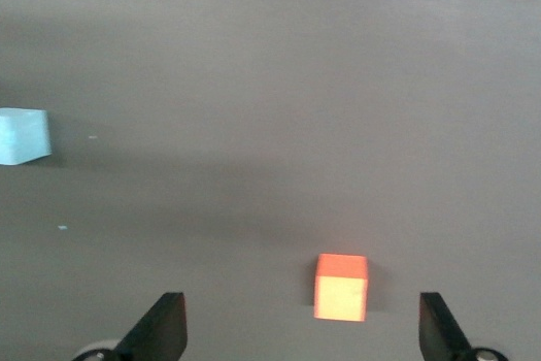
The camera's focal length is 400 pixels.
Input: Q: distance between the blue block at (19,136) and the orange block at (341,287)? Use cm. Digits only.
Output: 45.4
Input: Find the depth of the blue block at (19,136). Use cm. Digits only.
Output: 50.3
Input: Let's figure out how wide the orange block at (341,287) is. Use cm. Digits only.
Output: 6.7
Input: How far is the orange block at (341,287) from me, looking through this camera? Use cm. Digits only.
Output: 50.8
